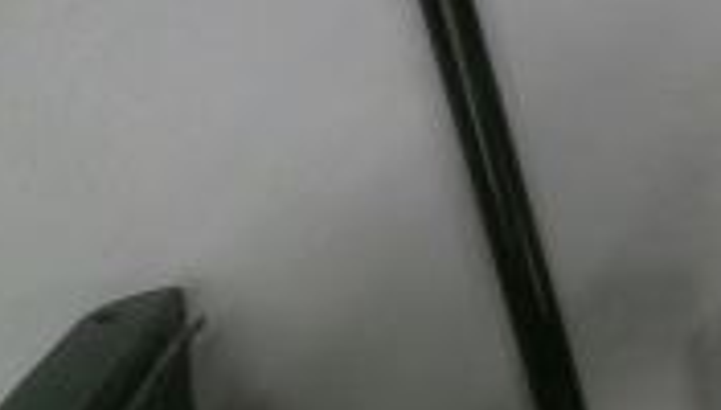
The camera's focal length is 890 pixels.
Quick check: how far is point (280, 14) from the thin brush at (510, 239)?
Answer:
Approx. 37 millimeters.
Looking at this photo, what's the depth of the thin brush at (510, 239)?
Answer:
Approx. 103 millimeters.
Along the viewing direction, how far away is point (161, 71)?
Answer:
Approx. 103 millimeters.
